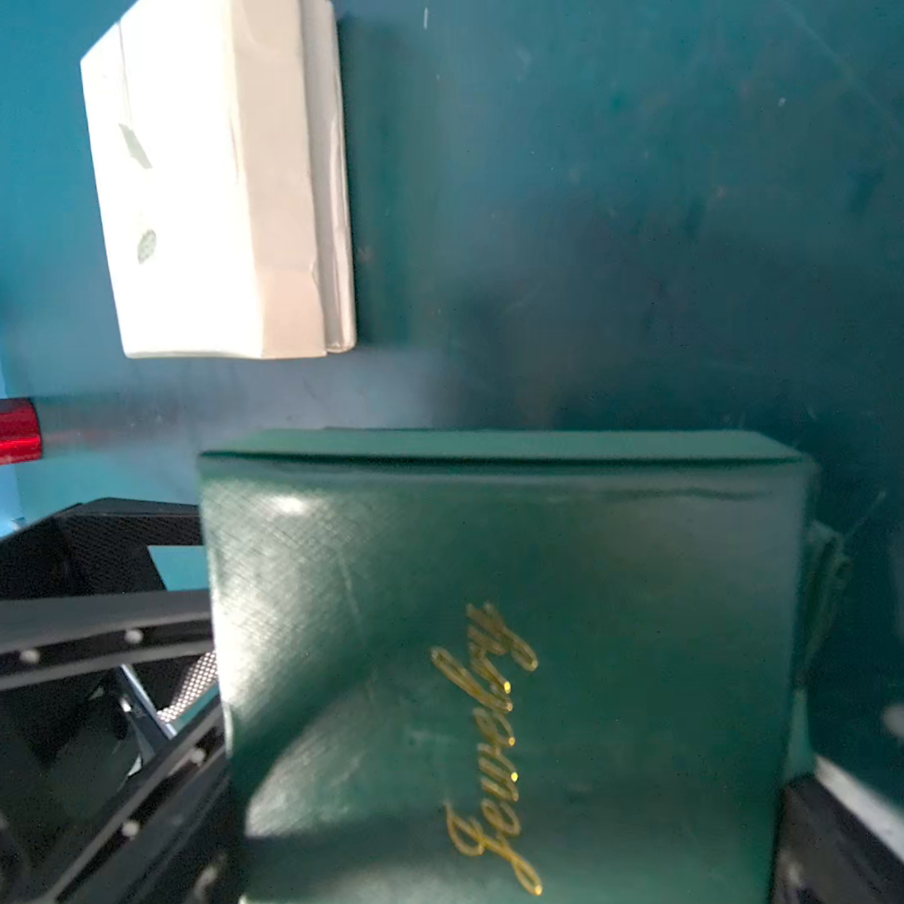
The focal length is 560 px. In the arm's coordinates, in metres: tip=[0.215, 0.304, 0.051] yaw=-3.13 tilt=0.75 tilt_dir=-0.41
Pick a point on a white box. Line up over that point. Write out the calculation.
White box: at (214, 101)
Where the gripper would land: (515, 802)
Gap right in the image: about -0.094 m
Gap up in the image: about 0.124 m
Image right, in the arm's axes = (cos(yaw), sin(yaw)) = (cos(-3.13), sin(-3.13)) = (-1.000, -0.012)
Image up, in the arm's axes = (-sin(yaw), cos(yaw)) = (0.012, -1.000)
Move = gap right * image right + gap up * image up = -0.094 * (-1.000, -0.012) + 0.124 * (0.012, -1.000) = (0.095, -0.123) m
Target = tip + move = (0.215, 0.304) + (0.095, -0.123) = (0.310, 0.181) m
Distance to move = sqrt(0.095^2 + (-0.123)^2) = 0.155 m
Lined up already (within 0.02 m)? 0.155 >= 0.02, so no
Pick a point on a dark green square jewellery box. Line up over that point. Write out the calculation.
Dark green square jewellery box: at (507, 613)
Where the gripper would land: (515, 802)
Gap right in the image: about 0.007 m
Gap up in the image: about 0.038 m
Image right, in the arm's axes = (cos(yaw), sin(yaw)) = (cos(-3.13), sin(-3.13)) = (-1.000, -0.012)
Image up, in the arm's axes = (-sin(yaw), cos(yaw)) = (0.012, -1.000)
Move = gap right * image right + gap up * image up = 0.007 * (-1.000, -0.012) + 0.038 * (0.012, -1.000) = (-0.007, -0.038) m
Target = tip + move = (0.215, 0.304) + (-0.007, -0.038) = (0.208, 0.266) m
Distance to move = sqrt((-0.007)^2 + (-0.038)^2) = 0.039 m
Lined up already (within 0.02 m)? 0.039 >= 0.02, so no
